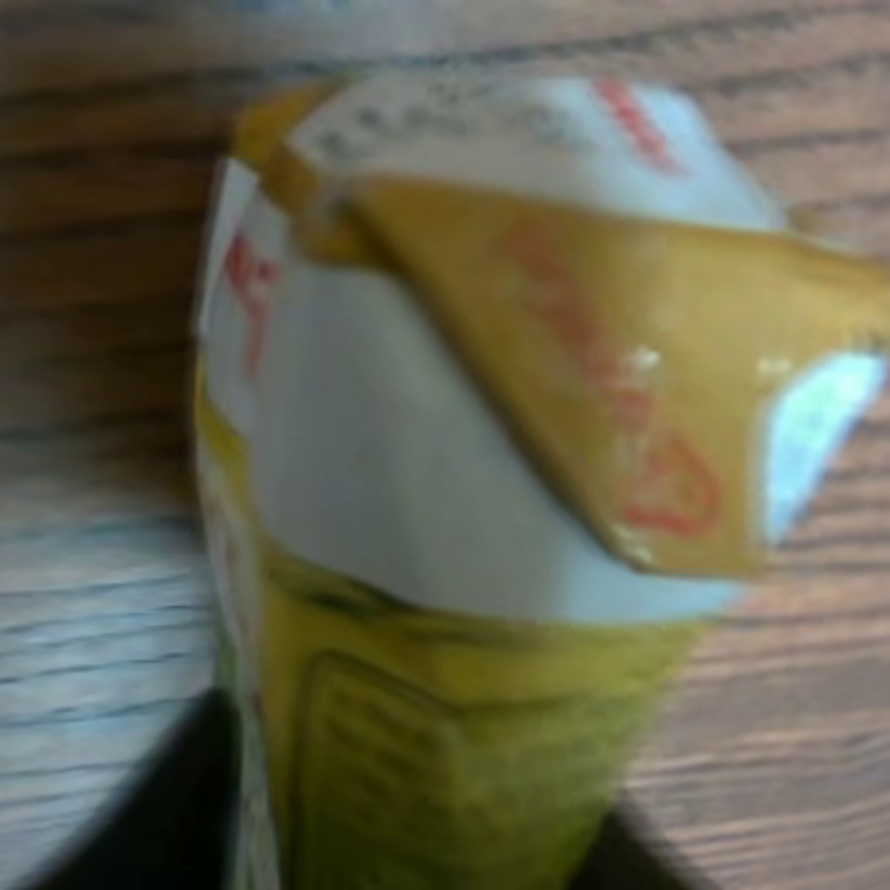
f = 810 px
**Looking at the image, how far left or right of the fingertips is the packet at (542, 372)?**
right by 1.5 cm

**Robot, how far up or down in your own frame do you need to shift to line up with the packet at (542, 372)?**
up by 5.1 cm

